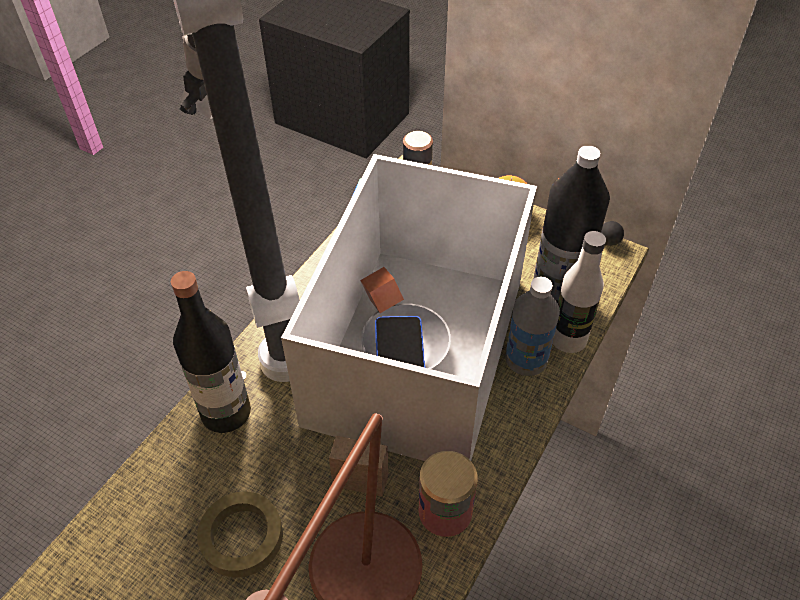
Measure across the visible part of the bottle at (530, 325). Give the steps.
Real size ≈ 6.4 cm
Opposite edges: (511, 321), (554, 331)
Apparent size = √((554 - 511)² + (331 - 321)²) = 44 px
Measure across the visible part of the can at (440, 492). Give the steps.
Real size ≈ 6.9 cm
Opposite edges: (419, 491), (474, 496)
Apparent size = √((474 - 419)² + (496 - 491)²) = 55 px
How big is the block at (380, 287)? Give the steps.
Real size ≈ 6.1 cm
Opposite edges: (372, 273), (391, 306)
Apparent size = √((391 - 372)² + (306 - 273)²) = 38 px
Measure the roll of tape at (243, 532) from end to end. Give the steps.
Real size ≈ 10.8 cm
Opposite edges: (202, 553), (278, 515)
Apparent size = √((278 - 202)² + (553 - 515)²) = 85 px
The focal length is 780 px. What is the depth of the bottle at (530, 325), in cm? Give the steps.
Depth = focal length · real size / apparent size = 780 · 6.4 / 44 = 113.5 cm
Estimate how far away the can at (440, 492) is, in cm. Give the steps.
Depth = focal length · real size / apparent size = 780 · 6.9 / 55 = 97.9 cm
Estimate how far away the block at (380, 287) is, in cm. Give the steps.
Depth = focal length · real size / apparent size = 780 · 6.1 / 38 = 125.2 cm
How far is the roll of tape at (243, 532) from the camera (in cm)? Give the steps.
Depth = focal length · real size / apparent size = 780 · 10.8 / 85 = 99.1 cm
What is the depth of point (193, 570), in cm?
103.6
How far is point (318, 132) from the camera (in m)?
3.065
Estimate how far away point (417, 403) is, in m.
1.026
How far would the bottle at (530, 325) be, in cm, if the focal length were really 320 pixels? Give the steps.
Depth = focal length · real size / apparent size = 320 · 6.4 / 44 = 46.5 cm
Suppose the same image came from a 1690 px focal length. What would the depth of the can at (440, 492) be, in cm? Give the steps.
Depth = focal length · real size / apparent size = 1690 · 6.9 / 55 = 212.0 cm
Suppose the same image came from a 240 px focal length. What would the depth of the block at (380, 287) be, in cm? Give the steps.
Depth = focal length · real size / apparent size = 240 · 6.1 / 38 = 38.5 cm
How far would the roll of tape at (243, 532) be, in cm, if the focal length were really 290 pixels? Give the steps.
Depth = focal length · real size / apparent size = 290 · 10.8 / 85 = 36.8 cm
